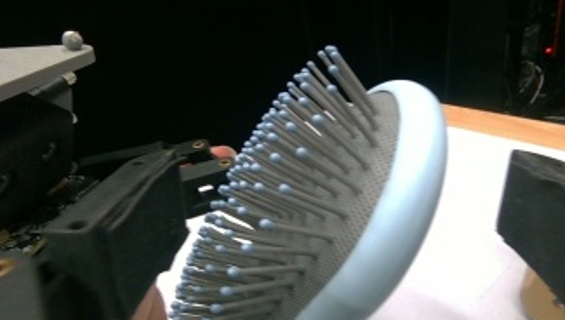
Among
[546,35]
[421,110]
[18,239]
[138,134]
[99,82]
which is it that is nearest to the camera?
[421,110]

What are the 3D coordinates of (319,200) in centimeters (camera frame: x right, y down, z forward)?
(1.0, 1.1, 9.9)

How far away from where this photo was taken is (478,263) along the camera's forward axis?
0.895 ft

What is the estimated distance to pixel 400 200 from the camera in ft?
0.28

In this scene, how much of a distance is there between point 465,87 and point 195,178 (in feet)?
4.79

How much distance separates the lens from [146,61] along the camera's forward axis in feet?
3.66

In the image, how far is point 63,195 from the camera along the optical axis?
147 mm

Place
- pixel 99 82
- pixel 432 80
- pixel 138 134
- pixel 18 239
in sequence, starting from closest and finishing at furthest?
pixel 18 239 → pixel 99 82 → pixel 138 134 → pixel 432 80

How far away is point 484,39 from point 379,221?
1511mm

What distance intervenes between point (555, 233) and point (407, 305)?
20.5 cm

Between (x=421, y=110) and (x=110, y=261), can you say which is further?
(x=421, y=110)

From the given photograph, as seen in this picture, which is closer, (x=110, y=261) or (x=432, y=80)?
(x=110, y=261)

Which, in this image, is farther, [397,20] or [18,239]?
[397,20]

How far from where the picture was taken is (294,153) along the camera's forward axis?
104 millimetres

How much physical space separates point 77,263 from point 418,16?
1.46 m

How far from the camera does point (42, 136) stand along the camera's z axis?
0.14m

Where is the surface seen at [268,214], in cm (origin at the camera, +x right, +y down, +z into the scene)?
(-0.4, 1.6, 10.9)

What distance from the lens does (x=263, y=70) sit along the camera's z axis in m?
1.33

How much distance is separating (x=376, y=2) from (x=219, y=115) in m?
0.71

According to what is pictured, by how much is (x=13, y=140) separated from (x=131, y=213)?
0.07 m

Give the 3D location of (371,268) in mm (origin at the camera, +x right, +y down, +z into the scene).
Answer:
(20, 25, 84)

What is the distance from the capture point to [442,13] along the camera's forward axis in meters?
1.25

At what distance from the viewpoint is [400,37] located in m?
1.42
